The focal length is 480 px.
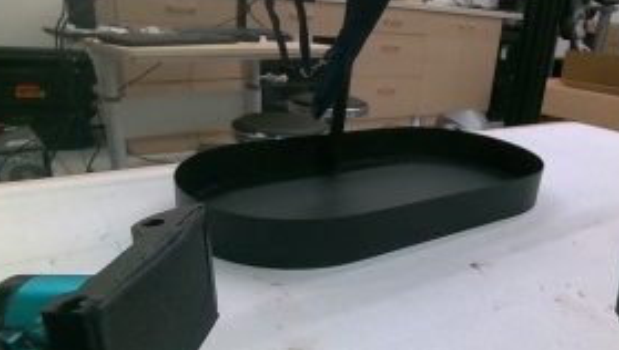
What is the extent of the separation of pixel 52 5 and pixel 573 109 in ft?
8.851

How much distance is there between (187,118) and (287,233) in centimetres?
180.0

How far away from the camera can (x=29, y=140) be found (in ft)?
5.235

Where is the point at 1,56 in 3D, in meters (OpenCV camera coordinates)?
(-1.424, -0.547, 2.467)

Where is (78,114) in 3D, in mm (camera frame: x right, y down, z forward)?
(-1181, -309, 2674)

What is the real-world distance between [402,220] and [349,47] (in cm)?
16.4

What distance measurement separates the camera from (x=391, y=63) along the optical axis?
3.137 meters

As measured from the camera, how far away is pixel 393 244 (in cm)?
28.4

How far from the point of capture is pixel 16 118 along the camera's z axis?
8.372 feet

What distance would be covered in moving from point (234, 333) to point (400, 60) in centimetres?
312.9

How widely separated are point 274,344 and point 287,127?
4.250 feet

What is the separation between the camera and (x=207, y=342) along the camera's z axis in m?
0.208

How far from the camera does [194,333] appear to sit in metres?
0.087

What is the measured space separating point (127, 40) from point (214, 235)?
49.79 inches

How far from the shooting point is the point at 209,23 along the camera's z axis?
8.317 feet

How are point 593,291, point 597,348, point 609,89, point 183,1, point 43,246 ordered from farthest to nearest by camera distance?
point 183,1, point 609,89, point 43,246, point 593,291, point 597,348

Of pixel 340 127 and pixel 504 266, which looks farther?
pixel 340 127

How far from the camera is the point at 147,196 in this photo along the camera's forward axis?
14.42 inches

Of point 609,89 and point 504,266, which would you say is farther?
point 609,89

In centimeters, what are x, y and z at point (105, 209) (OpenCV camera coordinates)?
(-13.6, 2.4, 34.2)

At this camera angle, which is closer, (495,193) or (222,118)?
(495,193)

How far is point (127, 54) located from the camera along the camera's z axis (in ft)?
4.415

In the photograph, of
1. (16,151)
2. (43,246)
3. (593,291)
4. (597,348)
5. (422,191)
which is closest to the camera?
(597,348)
